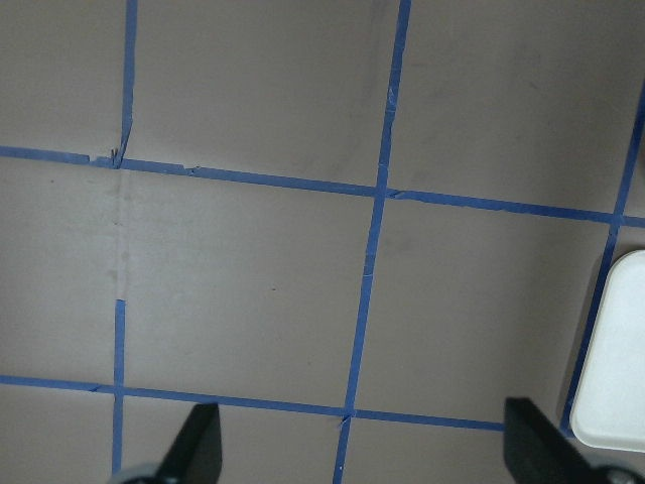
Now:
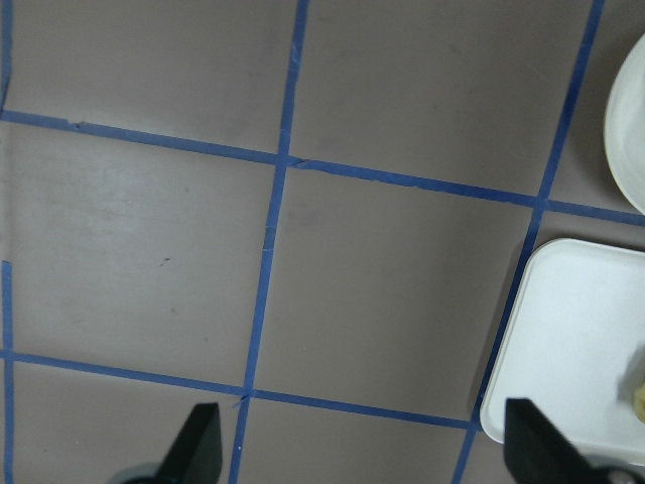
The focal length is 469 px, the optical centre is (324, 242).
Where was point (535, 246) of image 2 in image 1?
[614, 259]
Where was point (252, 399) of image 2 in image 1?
[353, 419]
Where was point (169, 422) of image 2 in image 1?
[272, 447]
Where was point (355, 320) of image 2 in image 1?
[449, 337]
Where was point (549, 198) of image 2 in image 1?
[624, 214]
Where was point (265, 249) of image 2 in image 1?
[364, 275]
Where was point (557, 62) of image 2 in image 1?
[626, 92]
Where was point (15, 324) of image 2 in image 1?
[126, 359]
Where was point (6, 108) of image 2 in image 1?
[126, 157]
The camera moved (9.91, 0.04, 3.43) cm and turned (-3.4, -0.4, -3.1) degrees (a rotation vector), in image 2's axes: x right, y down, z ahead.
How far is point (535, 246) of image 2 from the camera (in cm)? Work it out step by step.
Same point in image 1: (614, 259)
Lens distortion: small
Without the rotation = (614, 259) rotated by (3.4, 0.4, 3.1) degrees = (618, 247)
Shift in x = 618 - 535 = 83 px
Pixels from centre = 618 - 324 = 294 px
Depth = (focal length · move right - pixels from centre · move ahead) / shift = (469 · 9.91 - 294 · 3.43) / 83 = (4647.79 - 1008.42) / 83 = 3639.37 / 83 = 43.8 cm
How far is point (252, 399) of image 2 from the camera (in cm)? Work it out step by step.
Same point in image 1: (353, 419)
Lens distortion: small
Without the rotation = (353, 419) rotated by (3.4, 0.4, 3.1) degrees = (347, 389)
Shift in x = 347 - 252 = 95 px
Pixels from centre = 347 - 324 = 23 px
Depth = (focal length · move right - pixels from centre · move ahead) / shift = (469 · 9.91 - 23 · 3.43) / 95 = (4647.79 - 78.89) / 95 = 4568.9 / 95 = 48.1 cm
